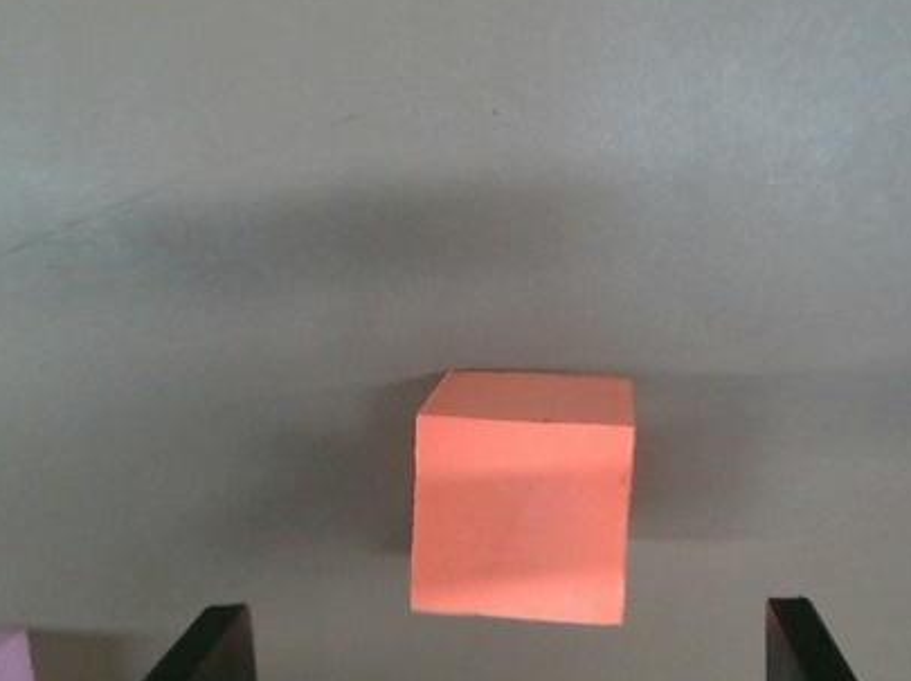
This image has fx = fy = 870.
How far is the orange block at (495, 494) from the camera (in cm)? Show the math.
Actual size ≈ 6.0 cm
Edges: (417, 490), (628, 502)
Apparent size = √((628 − 417)² + (502 − 490)²) = 211 px
Depth = focal length × actual size ÷ apparent size = 870 × 6.0 ÷ 211 = 24.7 cm
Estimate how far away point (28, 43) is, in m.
0.288
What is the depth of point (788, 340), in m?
0.295
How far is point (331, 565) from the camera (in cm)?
31.3
